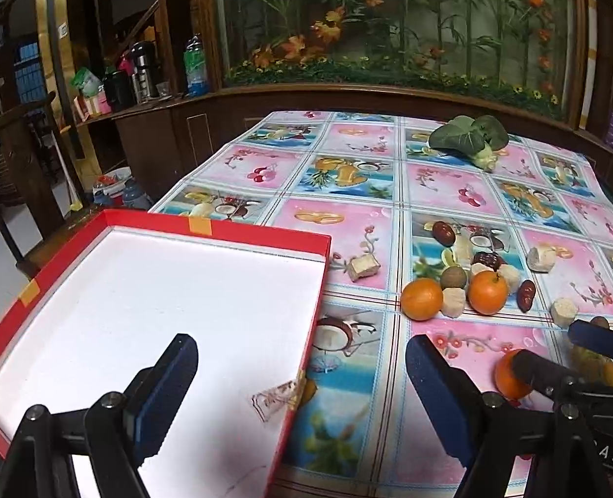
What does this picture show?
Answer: A robot gripper reaches over a table with a colorful patterned tablecloth, where orange fruits, nuts or dates, pale chunks and a leafy vegetable lie beside a red-rimmed white container.
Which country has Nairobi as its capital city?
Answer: Nairobi is the capital city of Kenya.
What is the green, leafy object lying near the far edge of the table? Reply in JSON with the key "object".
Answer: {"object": "leafy green vegetable"}
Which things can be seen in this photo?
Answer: In view are black gripper fingers, a red-rimmed white container, a patterned tablecloth, orange fruits, small brown items, pale chunks, a leafy green vegetable, a thermos and a planted display behind glass.
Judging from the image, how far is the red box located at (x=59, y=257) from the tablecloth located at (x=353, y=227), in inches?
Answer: 11 inches
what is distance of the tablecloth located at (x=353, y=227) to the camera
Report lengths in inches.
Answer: 11 inches
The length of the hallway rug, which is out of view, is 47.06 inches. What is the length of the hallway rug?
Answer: The hallway rug is 47.06 inches long.
